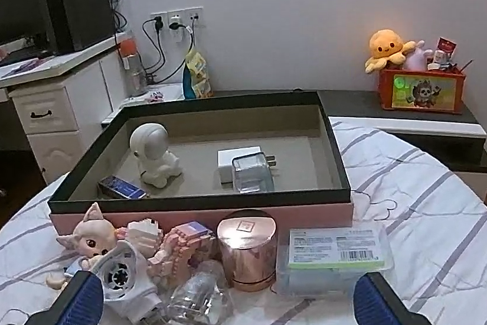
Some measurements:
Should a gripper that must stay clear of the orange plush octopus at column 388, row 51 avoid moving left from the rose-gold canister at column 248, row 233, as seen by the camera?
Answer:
No.
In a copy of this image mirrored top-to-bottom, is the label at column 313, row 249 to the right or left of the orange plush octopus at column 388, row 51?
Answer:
Left.
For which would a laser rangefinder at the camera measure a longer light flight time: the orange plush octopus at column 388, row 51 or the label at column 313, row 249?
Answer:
The orange plush octopus.
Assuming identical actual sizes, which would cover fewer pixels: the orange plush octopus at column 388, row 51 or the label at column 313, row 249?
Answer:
The orange plush octopus.
